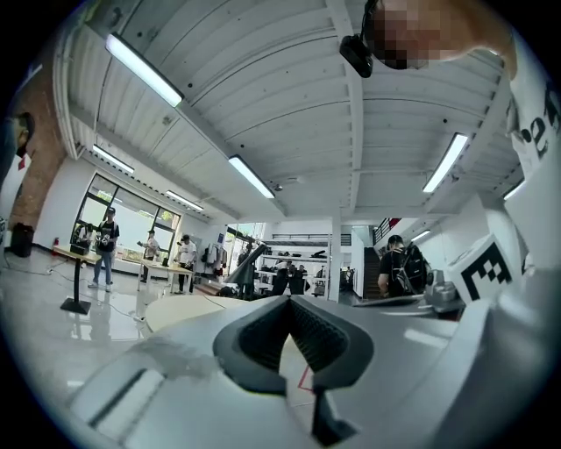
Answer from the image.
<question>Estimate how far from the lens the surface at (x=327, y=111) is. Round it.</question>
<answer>103 cm.</answer>
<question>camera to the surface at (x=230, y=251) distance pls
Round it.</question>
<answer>465 cm.</answer>
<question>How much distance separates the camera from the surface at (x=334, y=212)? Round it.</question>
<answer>281 cm.</answer>
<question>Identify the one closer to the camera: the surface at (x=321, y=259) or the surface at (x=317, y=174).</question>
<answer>The surface at (x=317, y=174).</answer>
